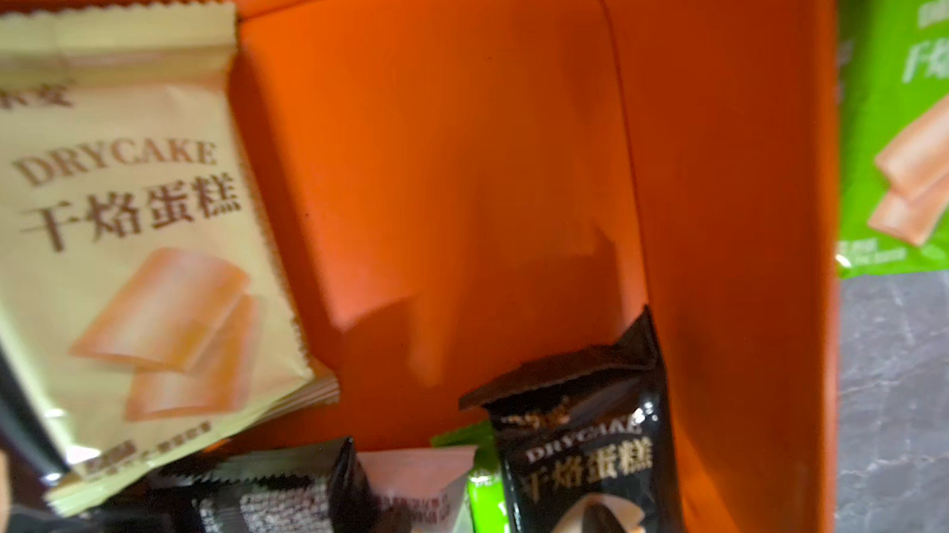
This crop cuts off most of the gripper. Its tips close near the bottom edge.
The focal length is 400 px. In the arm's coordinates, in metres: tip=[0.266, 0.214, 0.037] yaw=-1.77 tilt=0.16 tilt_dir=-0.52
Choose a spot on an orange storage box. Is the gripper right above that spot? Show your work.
Orange storage box: pixel (542, 138)
Spot straight below the gripper: (490, 514)
Offset right in the image ≈ 0.012 m
Offset up in the image ≈ 0.083 m
Image right, in the arm's axes = (cos(yaw), sin(yaw)) = (cos(-1.77), sin(-1.77)) = (-0.198, -0.980)
Image up, in the arm's axes = (-sin(yaw), cos(yaw)) = (0.980, -0.198)
Move = offset right · image right + offset up · image up = 0.012 · (-0.198, -0.980) + 0.083 · (0.980, -0.198) = (0.079, -0.028) m
New position = tip + move = (0.266, 0.214) + (0.079, -0.028) = (0.345, 0.186) m
Length of the move = √(0.079² + (-0.028)²) = 0.084 m
Lined up (within 0.02 m)? 0.084 ≥ 0.02, so no
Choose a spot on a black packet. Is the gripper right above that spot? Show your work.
Black packet: pixel (578, 411)
Spot straight below the gripper: (490, 514)
Offset right in the image ≈ 0.019 m
Offset up in the image ≈ 0.028 m
Image right, in the arm's axes = (cos(yaw), sin(yaw)) = (cos(-1.77), sin(-1.77)) = (-0.198, -0.980)
Image up, in the arm's axes = (-sin(yaw), cos(yaw)) = (0.980, -0.198)
Move = offset right · image right + offset up · image up = 0.019 · (-0.198, -0.980) + 0.028 · (0.980, -0.198) = (0.024, -0.024) m
New position = tip + move = (0.266, 0.214) + (0.024, -0.024) = (0.290, 0.190) m
Length of the move = √(0.024² + (-0.024)²) = 0.034 m
Lined up (within 0.02 m)? 0.034 ≥ 0.02, so no
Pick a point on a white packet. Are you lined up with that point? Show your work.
White packet: pixel (419, 479)
Spot straight below the gripper: (490, 514)
Offset right in the image ≈ -0.018 m
Offset up in the image ≈ 0.010 m
Image right, in the arm's axes = (cos(yaw), sin(yaw)) = (cos(-1.77), sin(-1.77)) = (-0.198, -0.980)
Image up, in the arm's axes = (-sin(yaw), cos(yaw)) = (0.980, -0.198)
Move = offset right · image right + offset up · image up = -0.018 · (-0.198, -0.980) + 0.010 · (0.980, -0.198) = (0.013, 0.016) m
New position = tip + move = (0.266, 0.214) + (0.013, 0.016) = (0.279, 0.230) m
Length of the move = √(0.013² + 0.016²) = 0.021 m
Lined up (within 0.02 m)? 0.021 ≥ 0.02, so no
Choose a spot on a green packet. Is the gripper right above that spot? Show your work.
Green packet: pixel (944, 19)
Spot straight below the gripper: (490, 514)
Offset right in the image ≈ 0.096 m
Offset up in the image ≈ 0.106 m
Image right, in the arm's axes = (cos(yaw), sin(yaw)) = (cos(-1.77), sin(-1.77)) = (-0.198, -0.980)
Image up, in the arm's axes = (-sin(yaw), cos(yaw)) = (0.980, -0.198)
Move = offset right · image right + offset up · image up = 0.096 · (-0.198, -0.980) + 0.106 · (0.980, -0.198) = (0.085, -0.115) m
New position = tip + move = (0.266, 0.214) + (0.085, -0.115) = (0.351, 0.099) m
Length of the move = √(0.085² + (-0.115)²) = 0.143 m
Lined up (within 0.02 m)? 0.143 ≥ 0.02, so no
